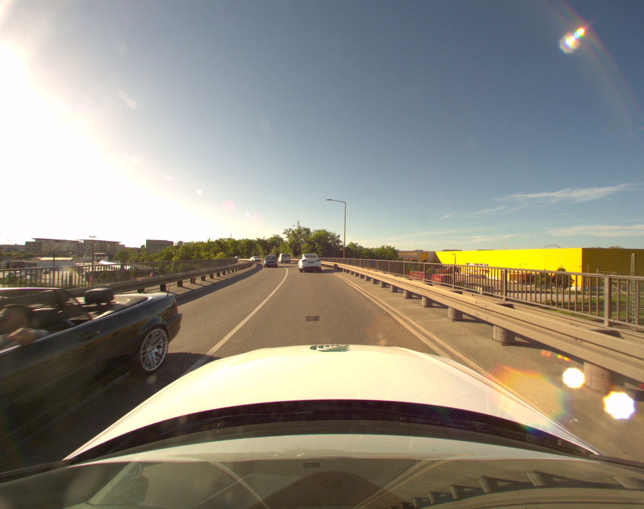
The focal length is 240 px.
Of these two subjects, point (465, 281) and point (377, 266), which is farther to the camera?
point (377, 266)

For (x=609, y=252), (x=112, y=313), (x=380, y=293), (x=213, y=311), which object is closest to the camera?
(x=112, y=313)

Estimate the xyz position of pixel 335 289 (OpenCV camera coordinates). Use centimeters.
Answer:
(38, 156, 1035)

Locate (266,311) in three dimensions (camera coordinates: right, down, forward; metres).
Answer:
(-1.65, 1.59, 6.59)

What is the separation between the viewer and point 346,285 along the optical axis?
37.7 ft

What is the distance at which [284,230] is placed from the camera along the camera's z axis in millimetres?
72039

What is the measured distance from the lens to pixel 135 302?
133 inches

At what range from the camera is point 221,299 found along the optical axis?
28.7 feet

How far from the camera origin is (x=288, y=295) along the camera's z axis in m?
8.99

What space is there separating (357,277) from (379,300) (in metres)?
6.73

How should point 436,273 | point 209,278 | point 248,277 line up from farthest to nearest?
point 248,277
point 209,278
point 436,273

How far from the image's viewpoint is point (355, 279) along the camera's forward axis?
13.5 metres

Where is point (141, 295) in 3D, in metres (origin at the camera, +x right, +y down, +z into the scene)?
(-2.68, 0.60, 3.49)

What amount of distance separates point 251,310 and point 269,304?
0.85 metres

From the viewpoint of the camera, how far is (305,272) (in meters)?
20.4

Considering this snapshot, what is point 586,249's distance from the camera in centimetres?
7571

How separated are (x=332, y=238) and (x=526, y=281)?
184 feet

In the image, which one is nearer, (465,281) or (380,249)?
(465,281)

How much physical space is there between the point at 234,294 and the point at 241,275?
9.76 m

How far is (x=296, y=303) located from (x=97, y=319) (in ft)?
17.0

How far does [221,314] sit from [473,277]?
844 cm

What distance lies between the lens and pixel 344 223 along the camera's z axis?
105ft

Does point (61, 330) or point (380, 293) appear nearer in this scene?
point (61, 330)
